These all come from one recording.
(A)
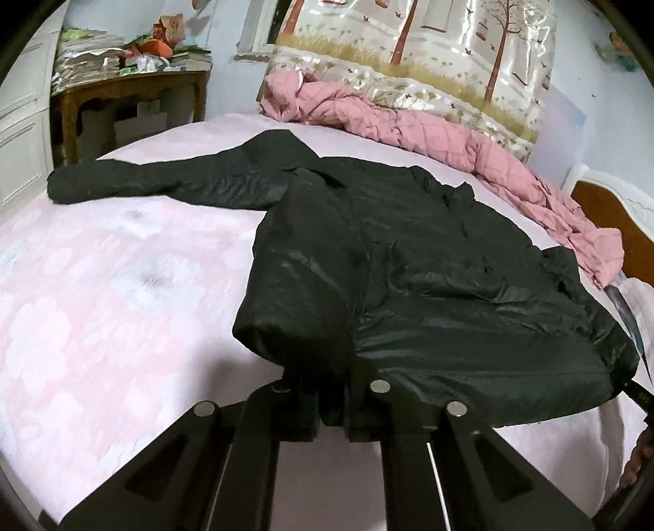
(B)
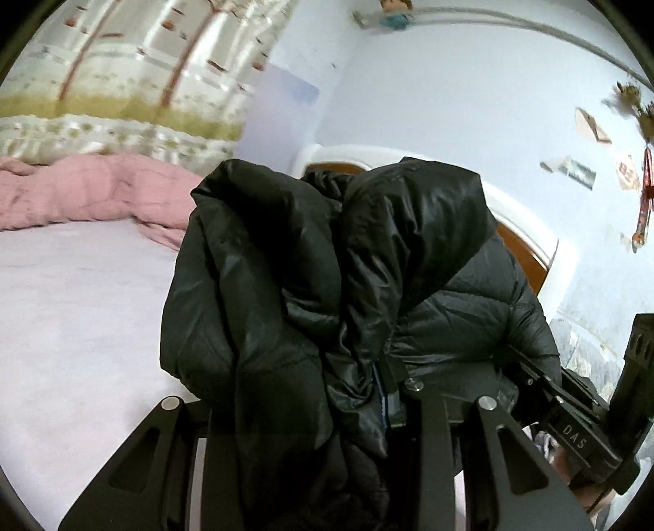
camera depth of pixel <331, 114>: 49.3 inches.
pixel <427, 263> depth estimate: 3.5 inches.
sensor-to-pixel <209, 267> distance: 3.4 inches.
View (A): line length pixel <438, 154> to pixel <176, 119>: 55.2 inches.
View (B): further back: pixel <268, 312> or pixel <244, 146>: Pixel <244, 146>.
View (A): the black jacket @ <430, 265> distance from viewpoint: 9.1 inches.
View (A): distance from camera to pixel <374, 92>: 38.8 inches.
